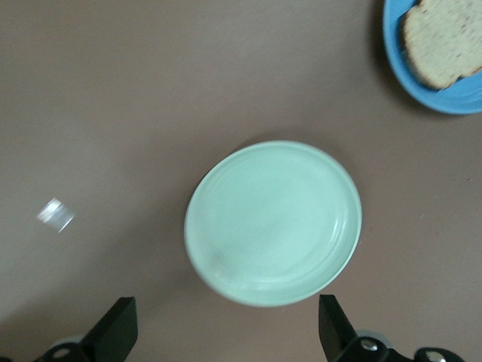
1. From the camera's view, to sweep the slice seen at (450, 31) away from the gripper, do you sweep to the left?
no
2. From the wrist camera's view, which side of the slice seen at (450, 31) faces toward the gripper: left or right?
left
